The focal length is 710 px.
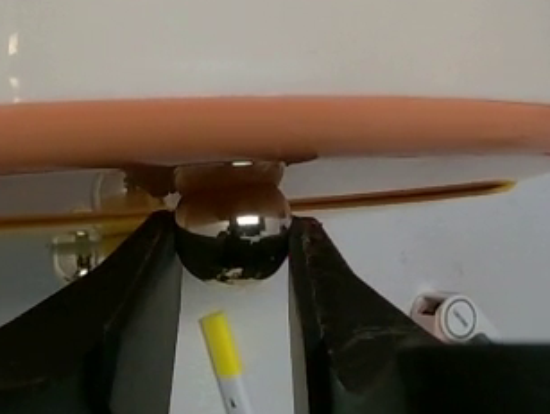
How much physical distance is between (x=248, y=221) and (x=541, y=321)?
37.4 cm

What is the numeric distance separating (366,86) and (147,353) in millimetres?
49

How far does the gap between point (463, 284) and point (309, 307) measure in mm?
348

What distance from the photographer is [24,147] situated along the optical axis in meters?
0.08

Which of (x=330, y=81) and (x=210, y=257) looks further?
(x=210, y=257)

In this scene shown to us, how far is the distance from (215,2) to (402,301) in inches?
13.25

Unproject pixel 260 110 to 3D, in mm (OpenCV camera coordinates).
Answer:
(-2, -12, 88)

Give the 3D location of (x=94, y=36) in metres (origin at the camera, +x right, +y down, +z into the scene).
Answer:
(-0.022, -0.021, 0.083)

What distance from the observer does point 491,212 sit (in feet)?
1.44

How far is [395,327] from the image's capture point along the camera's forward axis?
88mm

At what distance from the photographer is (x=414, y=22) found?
0.10m

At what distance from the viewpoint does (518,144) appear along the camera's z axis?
0.365 feet

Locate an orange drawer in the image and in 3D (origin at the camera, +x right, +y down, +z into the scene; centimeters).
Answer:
(149, 131), at (-1.5, -0.9, 8.5)

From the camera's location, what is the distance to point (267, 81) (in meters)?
0.09

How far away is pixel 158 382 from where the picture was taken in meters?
0.12

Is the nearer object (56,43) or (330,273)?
(56,43)

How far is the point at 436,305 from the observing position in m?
0.40

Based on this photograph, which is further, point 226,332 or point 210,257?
point 226,332
